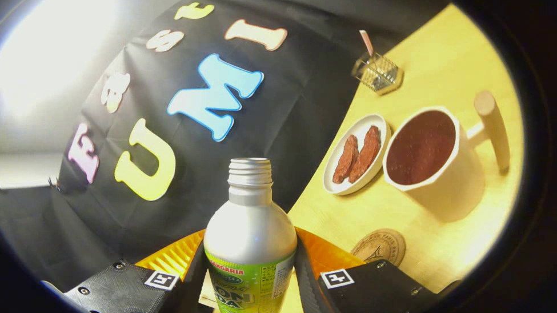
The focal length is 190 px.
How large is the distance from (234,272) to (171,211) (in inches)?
24.56

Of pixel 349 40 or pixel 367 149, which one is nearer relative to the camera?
pixel 367 149

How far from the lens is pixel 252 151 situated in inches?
23.84

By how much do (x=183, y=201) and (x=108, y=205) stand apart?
1.432ft

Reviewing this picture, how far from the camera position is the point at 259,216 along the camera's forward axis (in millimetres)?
104

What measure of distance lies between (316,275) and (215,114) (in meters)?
0.626

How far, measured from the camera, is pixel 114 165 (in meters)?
0.575

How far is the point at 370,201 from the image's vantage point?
24.4 cm

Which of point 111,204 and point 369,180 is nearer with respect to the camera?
point 369,180

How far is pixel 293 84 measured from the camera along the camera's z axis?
630mm

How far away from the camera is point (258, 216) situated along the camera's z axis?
0.339 feet

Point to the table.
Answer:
[441, 56]

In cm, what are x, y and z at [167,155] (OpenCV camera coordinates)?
(-39.3, -0.5, 58.6)

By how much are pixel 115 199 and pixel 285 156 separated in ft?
2.476

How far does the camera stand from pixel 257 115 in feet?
2.013

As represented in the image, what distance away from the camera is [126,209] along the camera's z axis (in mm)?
561

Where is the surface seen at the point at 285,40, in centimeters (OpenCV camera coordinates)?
(5.2, -55.7, 64.5)

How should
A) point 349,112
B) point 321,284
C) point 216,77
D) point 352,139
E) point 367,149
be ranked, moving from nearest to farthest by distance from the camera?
1. point 321,284
2. point 367,149
3. point 352,139
4. point 349,112
5. point 216,77
